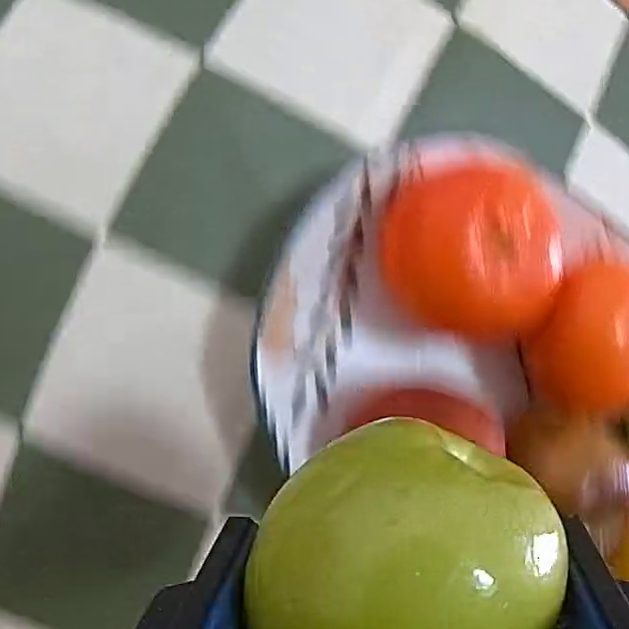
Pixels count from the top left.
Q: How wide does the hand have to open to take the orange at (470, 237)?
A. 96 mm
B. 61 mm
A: B
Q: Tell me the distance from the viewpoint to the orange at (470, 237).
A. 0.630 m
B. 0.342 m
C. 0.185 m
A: C
